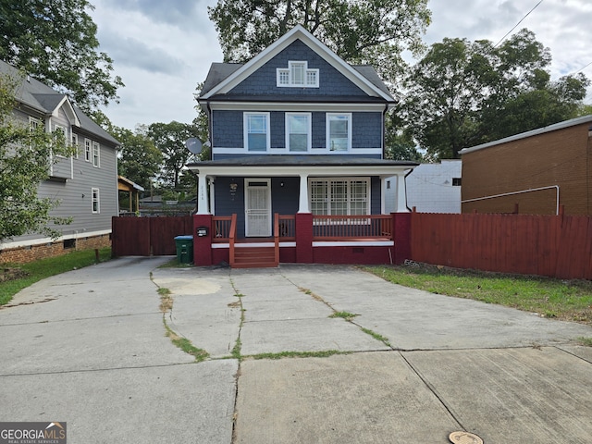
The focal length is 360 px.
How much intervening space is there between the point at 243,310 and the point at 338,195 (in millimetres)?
10031

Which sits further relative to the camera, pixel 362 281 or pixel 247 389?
pixel 362 281

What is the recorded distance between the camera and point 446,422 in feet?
9.36

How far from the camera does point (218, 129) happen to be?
15.2 metres

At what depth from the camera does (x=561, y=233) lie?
894cm

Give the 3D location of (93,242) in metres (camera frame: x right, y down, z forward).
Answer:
(-11.73, 1.21, 20.91)

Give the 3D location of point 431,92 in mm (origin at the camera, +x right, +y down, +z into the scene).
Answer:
(11747, -11185, 31234)

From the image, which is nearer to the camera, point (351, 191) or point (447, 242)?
point (447, 242)

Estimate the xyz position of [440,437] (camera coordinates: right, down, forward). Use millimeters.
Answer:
(1069, 1595, 2660)

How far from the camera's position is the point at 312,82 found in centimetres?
1596

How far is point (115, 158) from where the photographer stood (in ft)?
79.5

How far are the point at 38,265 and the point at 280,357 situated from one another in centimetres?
1339

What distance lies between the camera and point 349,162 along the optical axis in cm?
1310

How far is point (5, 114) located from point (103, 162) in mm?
12540

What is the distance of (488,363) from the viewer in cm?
390

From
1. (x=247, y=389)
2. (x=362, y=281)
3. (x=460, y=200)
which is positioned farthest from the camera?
(x=460, y=200)

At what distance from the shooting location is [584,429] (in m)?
2.74

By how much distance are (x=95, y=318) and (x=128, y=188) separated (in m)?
23.9

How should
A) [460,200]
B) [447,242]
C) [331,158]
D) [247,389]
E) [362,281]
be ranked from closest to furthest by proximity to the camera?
[247,389] → [362,281] → [447,242] → [331,158] → [460,200]

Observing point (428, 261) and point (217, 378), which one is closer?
point (217, 378)

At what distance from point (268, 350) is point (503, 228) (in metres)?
8.30

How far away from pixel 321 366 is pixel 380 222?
33.8 ft

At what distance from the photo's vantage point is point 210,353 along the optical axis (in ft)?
14.1
